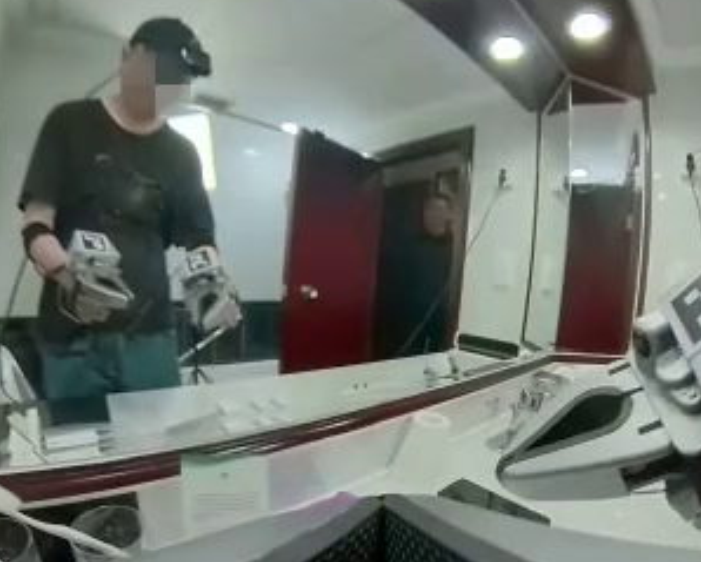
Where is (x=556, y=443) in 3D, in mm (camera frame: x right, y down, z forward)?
(124, 97, 181)

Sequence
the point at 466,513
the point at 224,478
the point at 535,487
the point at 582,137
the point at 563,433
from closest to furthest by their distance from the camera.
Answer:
the point at 466,513, the point at 535,487, the point at 563,433, the point at 224,478, the point at 582,137

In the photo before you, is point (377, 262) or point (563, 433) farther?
point (377, 262)

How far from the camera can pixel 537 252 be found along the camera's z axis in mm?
1417

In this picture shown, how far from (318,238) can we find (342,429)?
57.68 inches

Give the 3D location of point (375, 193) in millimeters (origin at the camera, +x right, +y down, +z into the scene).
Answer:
(148, -537, 2161)

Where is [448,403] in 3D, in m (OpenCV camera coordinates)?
(0.195, 0.246, 0.669)

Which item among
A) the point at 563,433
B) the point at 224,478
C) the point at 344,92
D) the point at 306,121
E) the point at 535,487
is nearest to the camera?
the point at 535,487

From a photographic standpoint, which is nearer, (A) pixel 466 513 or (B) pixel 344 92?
(A) pixel 466 513

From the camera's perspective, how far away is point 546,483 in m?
0.162

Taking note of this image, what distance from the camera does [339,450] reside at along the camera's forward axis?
50.1cm

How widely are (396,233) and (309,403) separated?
143.2 cm

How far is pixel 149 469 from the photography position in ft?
1.088

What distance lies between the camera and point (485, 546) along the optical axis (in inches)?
2.42

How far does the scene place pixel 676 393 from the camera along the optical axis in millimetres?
133

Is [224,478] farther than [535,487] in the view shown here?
Yes

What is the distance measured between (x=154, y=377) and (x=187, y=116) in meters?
1.479

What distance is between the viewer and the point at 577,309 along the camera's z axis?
1187 mm

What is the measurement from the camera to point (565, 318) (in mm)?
1187

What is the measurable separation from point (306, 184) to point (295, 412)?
1.288 metres

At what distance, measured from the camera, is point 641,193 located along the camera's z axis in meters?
1.076

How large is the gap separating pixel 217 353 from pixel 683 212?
2.770m

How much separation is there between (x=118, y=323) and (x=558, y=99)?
1719mm
